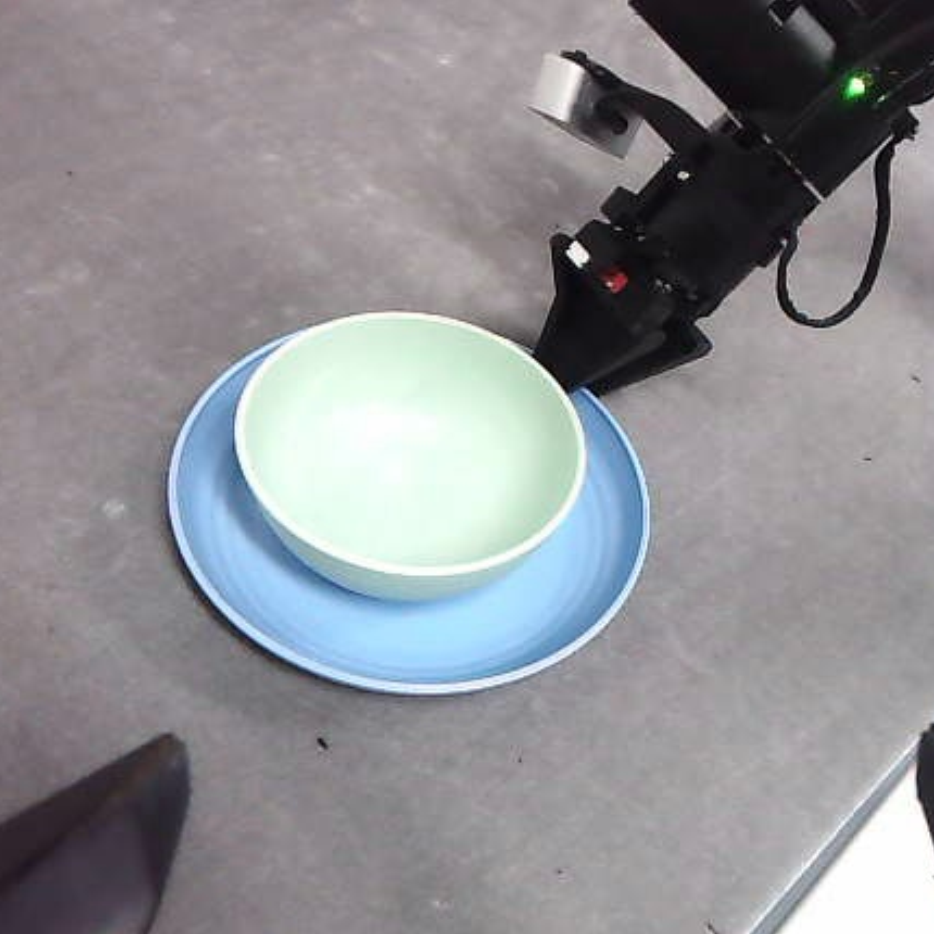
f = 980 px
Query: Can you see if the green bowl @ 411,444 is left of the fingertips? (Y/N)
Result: Y.
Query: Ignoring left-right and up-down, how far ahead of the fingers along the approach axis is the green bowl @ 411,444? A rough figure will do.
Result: Still 0.33 meters.
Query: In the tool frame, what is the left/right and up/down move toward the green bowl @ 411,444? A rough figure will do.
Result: The gripper should go 0.07 meters to the left and 0.05 meters down.
